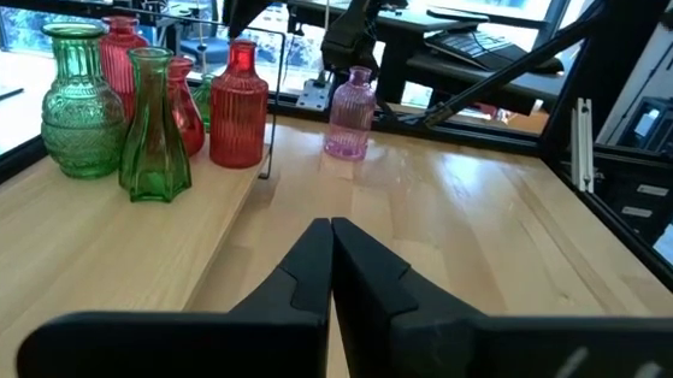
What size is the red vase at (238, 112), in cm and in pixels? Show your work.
Real span ≈ 12.9 cm
Opposite edges: (237, 168), (241, 40)
Span in the image = √((241 - 237)² + (168 - 40)²) = 128 px
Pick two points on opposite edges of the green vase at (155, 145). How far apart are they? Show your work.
Real span ≈ 13.3 cm
Opposite edges: (155, 47), (155, 200)
Span in the image = 200 - 47 = 153 px
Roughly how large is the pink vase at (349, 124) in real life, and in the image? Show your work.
Real span ≈ 13.1 cm
Opposite edges: (343, 158), (360, 66)
Span in the image = √((360 - 343)² + (158 - 66)²) = 94 px
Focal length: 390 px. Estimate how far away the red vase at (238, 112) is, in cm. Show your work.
Distance from the camera = focal length × real span / span in the image = 390 × 12.9 / 128 = 39.3 cm
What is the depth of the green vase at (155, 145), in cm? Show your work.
Distance from the camera = focal length × real span / span in the image = 390 × 13.3 / 153 = 33.9 cm
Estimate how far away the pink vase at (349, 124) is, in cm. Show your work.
Distance from the camera = focal length × real span / span in the image = 390 × 13.1 / 94 = 54.4 cm
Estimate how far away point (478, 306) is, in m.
0.341
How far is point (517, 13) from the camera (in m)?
3.183
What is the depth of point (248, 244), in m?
0.378
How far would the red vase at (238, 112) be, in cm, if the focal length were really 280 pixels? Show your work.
Distance from the camera = focal length × real span / span in the image = 280 × 12.9 / 128 = 28.2 cm
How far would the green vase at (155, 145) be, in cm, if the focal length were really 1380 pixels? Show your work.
Distance from the camera = focal length × real span / span in the image = 1380 × 13.3 / 153 = 120.0 cm
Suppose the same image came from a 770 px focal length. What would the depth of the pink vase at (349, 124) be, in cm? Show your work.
Distance from the camera = focal length × real span / span in the image = 770 × 13.1 / 94 = 107.3 cm
